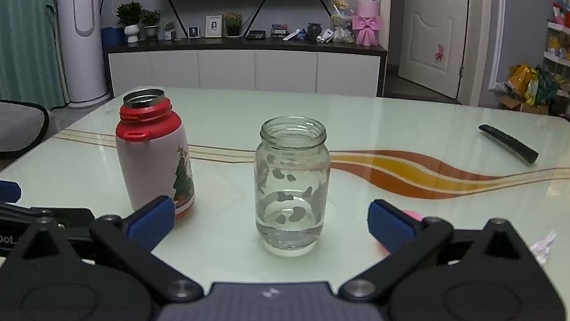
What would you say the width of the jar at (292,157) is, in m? 0.060 meters.
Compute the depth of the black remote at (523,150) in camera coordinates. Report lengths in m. 0.392 meters.
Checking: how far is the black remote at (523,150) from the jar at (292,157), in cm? 46.0 centimeters.
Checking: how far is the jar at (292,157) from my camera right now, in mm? 228 millimeters.
